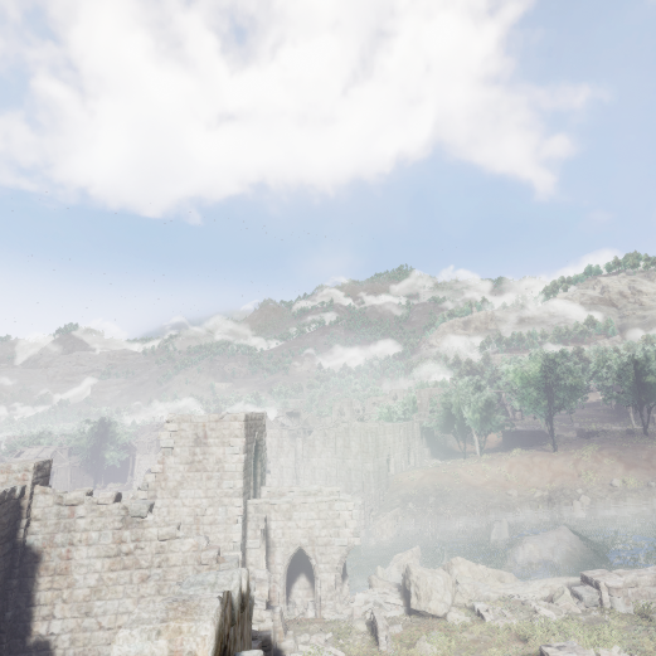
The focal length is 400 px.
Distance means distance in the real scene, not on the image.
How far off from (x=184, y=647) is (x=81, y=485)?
9490 cm

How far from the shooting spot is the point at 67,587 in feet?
52.3

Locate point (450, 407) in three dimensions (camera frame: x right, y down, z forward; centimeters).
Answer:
(1824, 1204, 5991)

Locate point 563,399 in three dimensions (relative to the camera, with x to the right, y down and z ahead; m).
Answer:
(26.99, 8.42, 45.68)

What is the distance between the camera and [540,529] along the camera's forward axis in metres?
36.9

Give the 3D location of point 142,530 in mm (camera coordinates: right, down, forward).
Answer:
(-7261, 8055, 16561)

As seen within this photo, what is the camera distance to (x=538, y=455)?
159 ft

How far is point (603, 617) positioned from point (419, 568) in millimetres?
7542

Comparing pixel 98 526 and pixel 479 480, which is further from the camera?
pixel 479 480

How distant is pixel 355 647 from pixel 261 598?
4.77m

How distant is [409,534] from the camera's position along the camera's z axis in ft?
129

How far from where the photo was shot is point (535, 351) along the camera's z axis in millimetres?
50293

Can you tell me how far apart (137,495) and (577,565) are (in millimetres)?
29803

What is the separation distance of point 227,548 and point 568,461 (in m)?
41.3

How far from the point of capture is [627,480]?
4076 centimetres

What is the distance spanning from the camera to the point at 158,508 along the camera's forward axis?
70.5ft

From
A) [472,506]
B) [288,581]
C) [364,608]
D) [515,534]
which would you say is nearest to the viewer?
[364,608]

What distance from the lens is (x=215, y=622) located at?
3514mm

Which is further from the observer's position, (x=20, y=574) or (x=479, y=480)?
(x=479, y=480)

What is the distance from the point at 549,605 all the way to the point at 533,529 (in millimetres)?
22321

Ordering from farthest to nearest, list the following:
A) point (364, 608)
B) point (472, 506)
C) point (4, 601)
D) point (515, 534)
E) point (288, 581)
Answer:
point (472, 506), point (515, 534), point (288, 581), point (364, 608), point (4, 601)

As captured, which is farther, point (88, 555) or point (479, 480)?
point (479, 480)

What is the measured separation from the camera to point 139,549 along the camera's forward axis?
53.8ft
